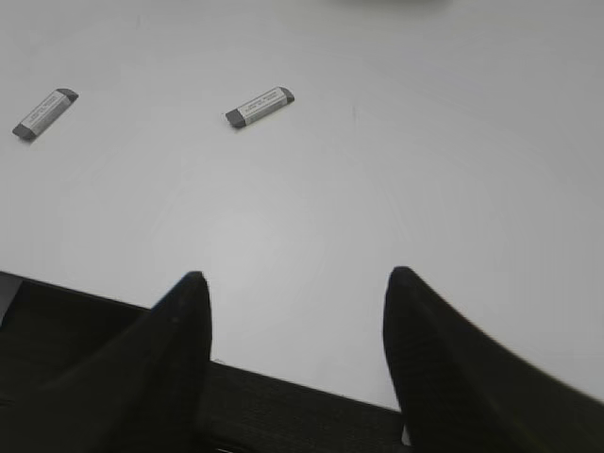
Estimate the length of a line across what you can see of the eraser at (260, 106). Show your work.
Physical size ≈ 6.0 cm
Edge pixels: (230, 122), (289, 91)
Size in pixels = √((289 − 230)² + (122 − 91)²) = 67 px
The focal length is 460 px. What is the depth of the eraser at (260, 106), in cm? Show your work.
Depth = focal length × physical size / size in pixels = 460 × 6.0 / 67 = 41.2 cm
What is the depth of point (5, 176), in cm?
39.8
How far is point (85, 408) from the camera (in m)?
0.07
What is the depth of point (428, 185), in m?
0.38
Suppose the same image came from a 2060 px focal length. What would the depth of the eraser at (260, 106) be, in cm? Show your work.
Depth = focal length × physical size / size in pixels = 2060 × 6.0 / 67 = 184.5 cm
